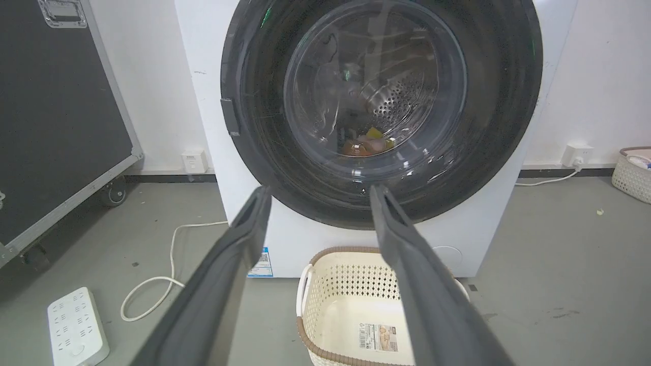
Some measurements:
what's the real distance pixel (575, 166) to the washing machine door seen at (376, 101)
Reply in plain English. Answer: Pixel (575, 166) and the washing machine door seen at (376, 101) are 113.7 cm apart.
Camera-wise, pixel (545, 169) or pixel (284, 159), which is closer? Reply in plain English. Answer: Out of pixel (545, 169) and pixel (284, 159), closest to the camera is pixel (284, 159).
quick q: pixel (408, 58) farther from cam than pixel (189, 147)? Answer: no
Which one is deeper in the image, the washing machine door seen at (376, 101) or pixel (575, 166)? Reply in plain English. Answer: Looking at pixel (575, 166) and the washing machine door seen at (376, 101), the one further back is pixel (575, 166).
What's the depth to pixel (363, 158)? Reply in plain English. Answer: Pixel (363, 158) has a depth from the camera of 51.0 cm.
Find the distance between pixel (409, 113) and the camera. Reply in plain English. Answer: The estimated depth of pixel (409, 113) from the camera is 46.2 cm.
In the actual world, pixel (363, 158) is how far from pixel (189, 147)? Reply in plain English. Answer: The distance separating pixel (363, 158) and pixel (189, 147) is roughly 89.5 cm.
